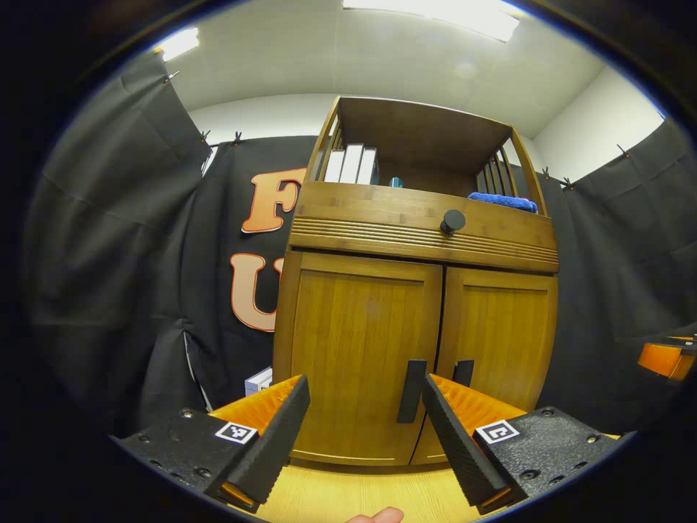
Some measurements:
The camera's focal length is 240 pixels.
Find the difference in distance from the camera, the spot at 442,96 versus the spot at 317,365. 33.4 in
What distance is the spot at 475,306 from the camera at? 13.3 in
Find the depth of the spot at 425,296. 13.9 in
The spot at 255,209 or the spot at 359,111, farther from camera? the spot at 255,209
What depth would a depth sensor at the camera report for the spot at 328,277? 14.6 in
Please compute the straight-line distance between the spot at 442,96 and the spot at 255,209. 62.7 in
